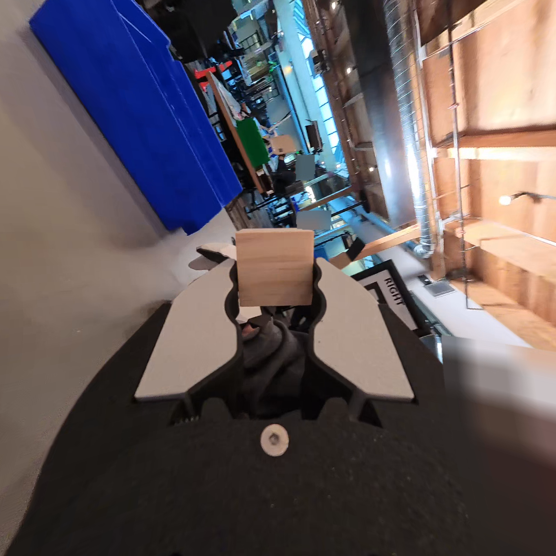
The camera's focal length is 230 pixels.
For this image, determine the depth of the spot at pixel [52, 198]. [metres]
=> 0.218
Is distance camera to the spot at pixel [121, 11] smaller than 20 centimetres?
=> nope
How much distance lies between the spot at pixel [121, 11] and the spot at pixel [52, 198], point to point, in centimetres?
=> 30.5
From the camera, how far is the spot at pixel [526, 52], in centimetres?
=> 224.5
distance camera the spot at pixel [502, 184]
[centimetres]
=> 304.9
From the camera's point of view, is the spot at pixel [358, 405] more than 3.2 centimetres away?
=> yep
